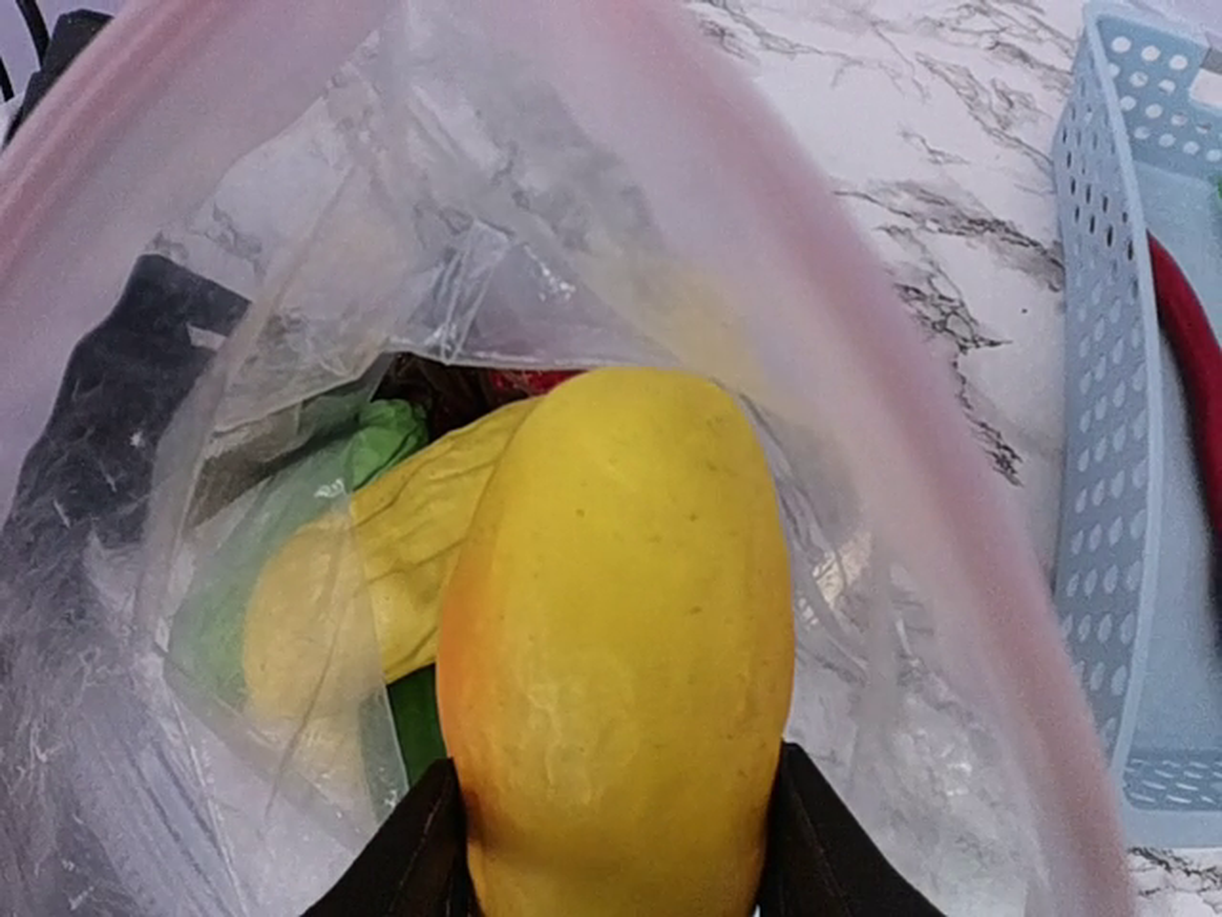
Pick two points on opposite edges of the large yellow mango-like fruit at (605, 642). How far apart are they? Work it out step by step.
Real size ≈ 4.8 cm
Endpoints: (440, 642), (793, 642)
Size in pixels = 793 - 440 = 353 px
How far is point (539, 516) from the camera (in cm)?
8.0
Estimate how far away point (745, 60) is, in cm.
29.2
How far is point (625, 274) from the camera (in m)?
0.277
